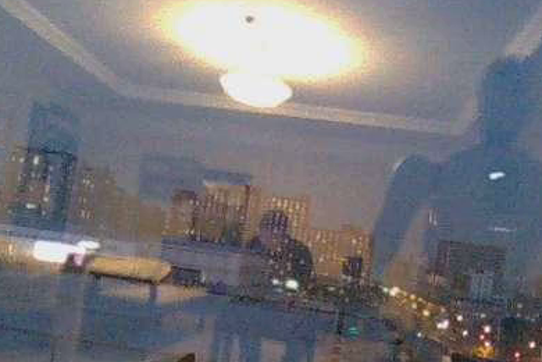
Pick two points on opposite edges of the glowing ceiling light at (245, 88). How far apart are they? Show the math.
True size: about 7.4 cm
Edge pixels: (220, 83), (289, 97)
Apparent size = sqrt((289 - 220)^2 + (97 - 83)^2) = 70 px
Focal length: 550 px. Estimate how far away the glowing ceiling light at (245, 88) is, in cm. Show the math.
Depth = focal length * true size / apparent size = 550 * 7.4 / 70 = 58.1 cm
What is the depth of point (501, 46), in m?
0.546
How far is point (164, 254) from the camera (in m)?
0.571
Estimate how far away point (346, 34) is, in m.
0.558
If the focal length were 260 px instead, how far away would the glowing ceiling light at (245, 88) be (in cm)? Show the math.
Depth = focal length * true size / apparent size = 260 * 7.4 / 70 = 27.5 cm
